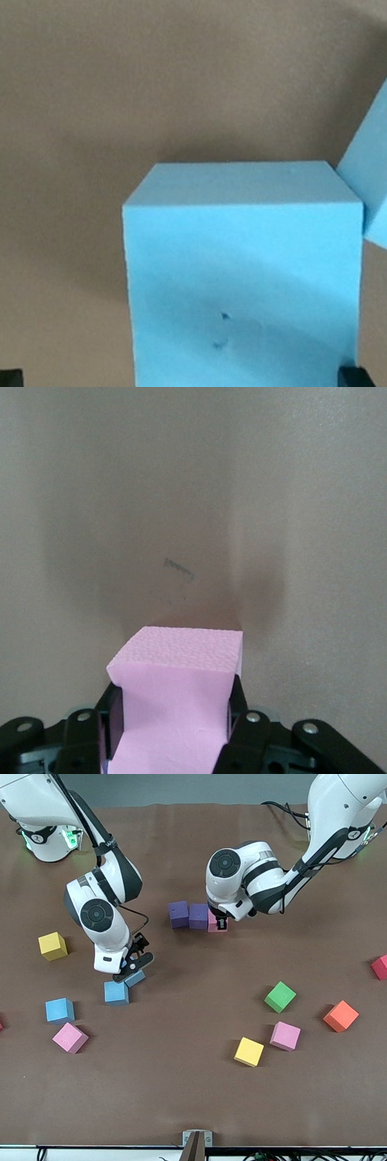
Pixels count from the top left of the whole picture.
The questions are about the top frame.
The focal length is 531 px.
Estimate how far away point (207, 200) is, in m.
0.14
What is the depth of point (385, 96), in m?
0.18
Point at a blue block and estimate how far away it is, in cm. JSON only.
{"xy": [244, 279], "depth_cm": 13.9}
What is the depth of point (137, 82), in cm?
18.9
